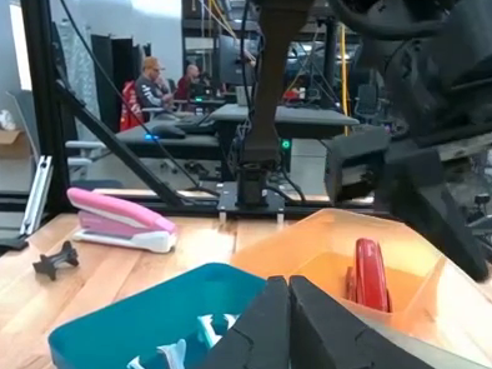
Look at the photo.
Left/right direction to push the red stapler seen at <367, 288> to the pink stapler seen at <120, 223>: left.
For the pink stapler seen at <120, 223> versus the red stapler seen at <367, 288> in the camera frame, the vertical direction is up.
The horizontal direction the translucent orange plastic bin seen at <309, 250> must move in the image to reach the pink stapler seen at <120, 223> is left.
